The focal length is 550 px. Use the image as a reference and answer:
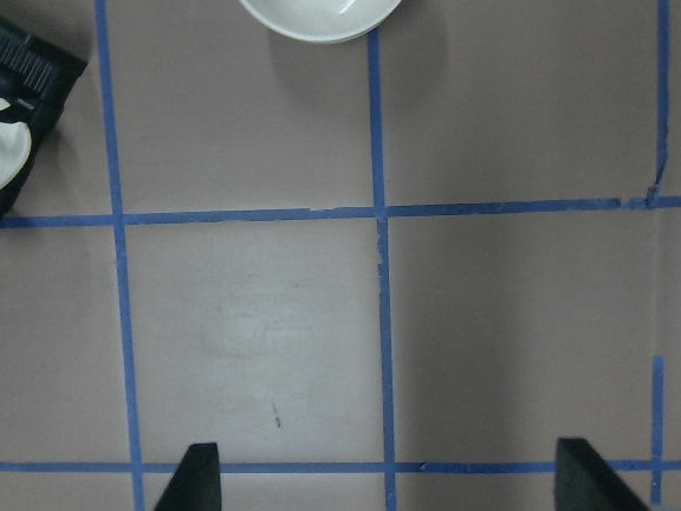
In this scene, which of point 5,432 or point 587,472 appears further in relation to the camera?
point 5,432

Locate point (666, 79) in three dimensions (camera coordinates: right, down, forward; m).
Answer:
(0.275, -0.148, 0.461)

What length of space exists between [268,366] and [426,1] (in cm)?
35.0

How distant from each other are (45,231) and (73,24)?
0.617 feet

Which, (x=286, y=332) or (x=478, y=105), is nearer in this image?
(x=478, y=105)

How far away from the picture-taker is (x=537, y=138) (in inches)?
18.58

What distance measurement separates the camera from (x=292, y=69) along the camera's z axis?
48.0cm

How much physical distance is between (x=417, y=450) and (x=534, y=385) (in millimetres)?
122

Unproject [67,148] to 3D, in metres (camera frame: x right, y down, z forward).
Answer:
(-0.248, -0.097, 0.498)

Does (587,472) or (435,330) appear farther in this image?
(435,330)

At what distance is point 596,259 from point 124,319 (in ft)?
1.41

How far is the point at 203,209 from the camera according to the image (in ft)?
1.63

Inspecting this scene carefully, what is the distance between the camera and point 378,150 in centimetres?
48.2

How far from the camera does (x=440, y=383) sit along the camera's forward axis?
499mm

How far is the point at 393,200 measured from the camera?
486 mm

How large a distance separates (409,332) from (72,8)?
41.7 cm

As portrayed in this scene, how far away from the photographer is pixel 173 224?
1.640 feet

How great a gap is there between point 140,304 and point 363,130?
10.22 inches

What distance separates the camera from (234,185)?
1.617 ft

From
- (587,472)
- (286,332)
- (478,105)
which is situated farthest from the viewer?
(286,332)

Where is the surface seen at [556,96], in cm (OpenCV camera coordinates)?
(18.4, -13.6, 46.8)

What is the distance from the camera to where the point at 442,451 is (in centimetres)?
50.5

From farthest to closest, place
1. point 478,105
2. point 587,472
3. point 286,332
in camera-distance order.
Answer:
point 286,332 → point 478,105 → point 587,472
